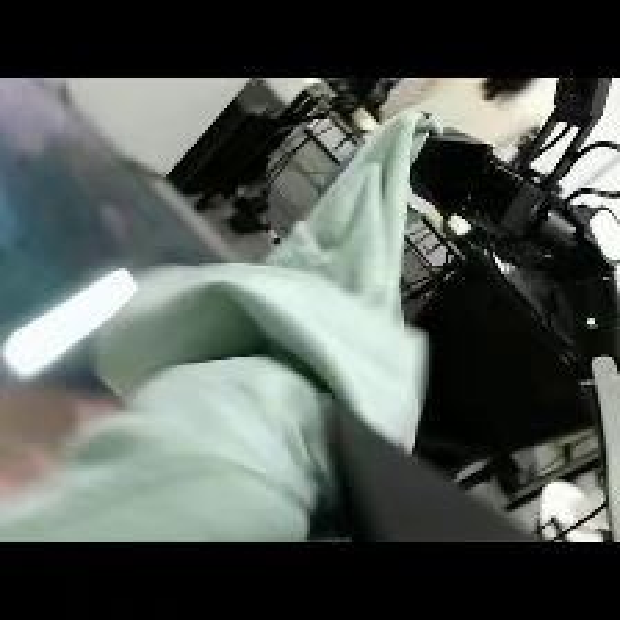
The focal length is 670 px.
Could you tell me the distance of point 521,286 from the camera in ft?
5.258

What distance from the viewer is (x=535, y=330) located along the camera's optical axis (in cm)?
156.2

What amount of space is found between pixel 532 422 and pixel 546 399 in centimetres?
6.8

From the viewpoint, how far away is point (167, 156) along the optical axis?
9.302 ft

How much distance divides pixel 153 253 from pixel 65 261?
18.2 cm

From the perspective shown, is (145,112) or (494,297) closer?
(494,297)

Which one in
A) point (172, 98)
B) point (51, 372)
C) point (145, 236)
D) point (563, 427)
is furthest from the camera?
point (172, 98)

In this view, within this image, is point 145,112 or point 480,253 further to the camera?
point 145,112

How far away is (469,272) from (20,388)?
121.0 centimetres

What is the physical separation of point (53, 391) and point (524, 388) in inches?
47.81

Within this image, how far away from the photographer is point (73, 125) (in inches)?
43.02

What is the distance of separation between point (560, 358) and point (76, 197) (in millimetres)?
1131

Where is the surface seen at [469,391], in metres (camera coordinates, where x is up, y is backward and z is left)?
(-0.181, -1.691, -0.458)

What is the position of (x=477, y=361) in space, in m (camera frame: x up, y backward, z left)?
(-0.102, -1.665, -0.472)

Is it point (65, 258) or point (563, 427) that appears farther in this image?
point (563, 427)

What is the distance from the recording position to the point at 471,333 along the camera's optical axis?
65.42 inches

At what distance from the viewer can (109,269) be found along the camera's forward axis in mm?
915

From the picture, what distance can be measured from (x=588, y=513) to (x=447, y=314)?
64.0cm

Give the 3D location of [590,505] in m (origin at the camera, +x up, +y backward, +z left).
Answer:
(-0.496, -1.785, -0.811)

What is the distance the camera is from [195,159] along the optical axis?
2890 mm

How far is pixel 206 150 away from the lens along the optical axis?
2.861 m

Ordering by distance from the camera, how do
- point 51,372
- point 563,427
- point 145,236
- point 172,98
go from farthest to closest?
point 172,98
point 563,427
point 145,236
point 51,372

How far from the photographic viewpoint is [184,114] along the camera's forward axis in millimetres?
2683
